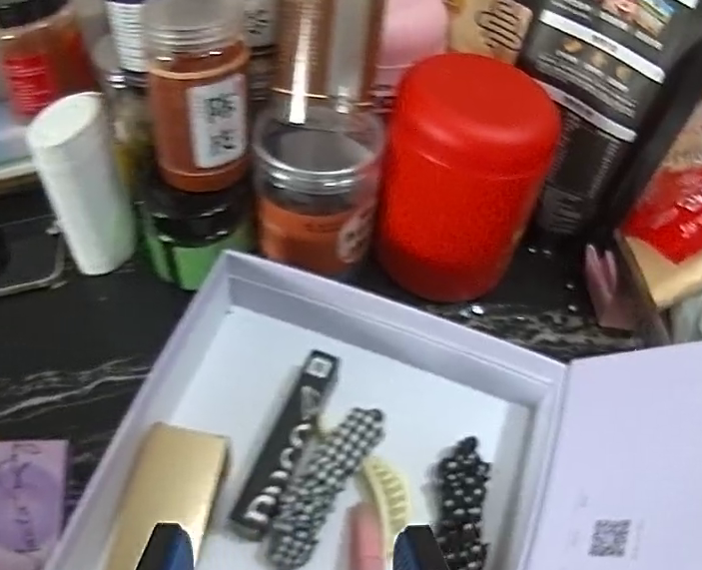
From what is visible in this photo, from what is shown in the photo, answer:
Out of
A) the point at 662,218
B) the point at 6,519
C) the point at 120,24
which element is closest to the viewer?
the point at 6,519

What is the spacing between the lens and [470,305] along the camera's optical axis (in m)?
0.437

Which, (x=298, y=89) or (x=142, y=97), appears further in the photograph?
(x=142, y=97)

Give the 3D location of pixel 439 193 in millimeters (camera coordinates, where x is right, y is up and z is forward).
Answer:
(52, 55, 357)

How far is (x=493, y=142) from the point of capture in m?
0.325

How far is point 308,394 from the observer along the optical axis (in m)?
0.351

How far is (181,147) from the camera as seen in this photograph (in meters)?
0.346

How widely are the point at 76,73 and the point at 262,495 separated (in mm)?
338

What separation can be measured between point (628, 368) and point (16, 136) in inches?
18.26

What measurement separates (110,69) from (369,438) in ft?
1.060

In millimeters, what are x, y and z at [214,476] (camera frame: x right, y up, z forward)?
(-71, -99, 303)

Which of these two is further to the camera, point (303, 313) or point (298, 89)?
point (303, 313)

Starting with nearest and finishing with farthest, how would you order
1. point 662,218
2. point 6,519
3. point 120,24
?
point 6,519 < point 120,24 < point 662,218

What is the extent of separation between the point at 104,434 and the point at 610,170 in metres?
0.377

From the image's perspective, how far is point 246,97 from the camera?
0.344 metres

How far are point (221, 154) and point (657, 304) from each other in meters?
0.291

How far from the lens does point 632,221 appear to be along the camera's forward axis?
41.1cm

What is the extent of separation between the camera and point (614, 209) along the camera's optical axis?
0.419 m

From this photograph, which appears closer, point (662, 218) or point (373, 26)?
point (373, 26)

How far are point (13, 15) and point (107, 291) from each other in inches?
8.67

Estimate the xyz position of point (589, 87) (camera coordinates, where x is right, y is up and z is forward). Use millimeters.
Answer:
(156, 133, 367)

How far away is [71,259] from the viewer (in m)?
0.435

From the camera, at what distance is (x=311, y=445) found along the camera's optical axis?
0.338 metres
